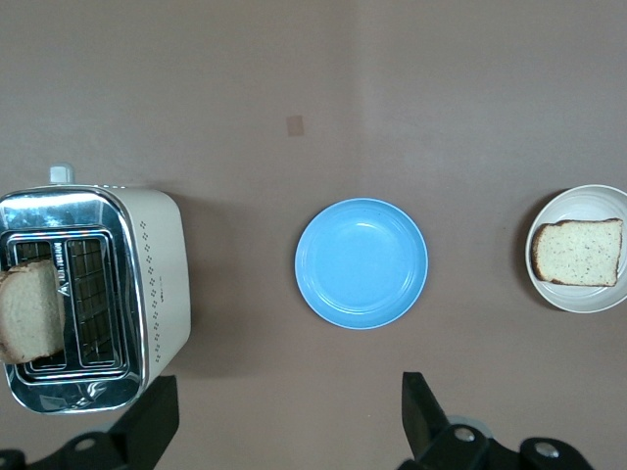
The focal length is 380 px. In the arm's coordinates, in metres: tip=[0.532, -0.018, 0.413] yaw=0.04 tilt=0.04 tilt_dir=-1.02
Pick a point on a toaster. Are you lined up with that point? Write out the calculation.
Toaster: pixel (112, 240)
Where the gripper would land: (304, 248)
Offset right in the image ≈ -0.199 m
Offset up in the image ≈ 0.037 m
Image right, in the arm's axes = (cos(yaw), sin(yaw)) = (cos(0.04), sin(0.04)) = (0.999, 0.040)
Image up, in the arm's axes = (-sin(yaw), cos(yaw)) = (-0.040, 0.999)
Move = offset right × image right + offset up × image up = -0.199 × (0.999, 0.040) + 0.037 × (-0.040, 0.999) = (-0.200, 0.029) m
Target = tip + move = (0.532, -0.018) + (-0.200, 0.029) = (0.332, 0.011) m
Length of the move = √((-0.200)² + 0.029²) = 0.202 m
Lined up (within 0.02 m)? 0.202 ≥ 0.02, so no
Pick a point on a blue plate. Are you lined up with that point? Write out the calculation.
Blue plate: pixel (362, 261)
Where the gripper would land: (304, 248)
Offset right in the image ≈ 0.087 m
Offset up in the image ≈ -0.025 m
Image right, in the arm's axes = (cos(yaw), sin(yaw)) = (cos(0.04), sin(0.04)) = (0.999, 0.040)
Image up, in the arm's axes = (-sin(yaw), cos(yaw)) = (-0.040, 0.999)
Move = offset right × image right + offset up × image up = 0.087 × (0.999, 0.040) + (-0.025) × (-0.040, 0.999) = (0.088, -0.021) m
Target = tip + move = (0.532, -0.018) + (0.088, -0.021) = (0.620, -0.039) m
Length of the move = √(0.088² + (-0.021)²) = 0.090 m
Lined up (within 0.02 m)? 0.090 ≥ 0.02, so no
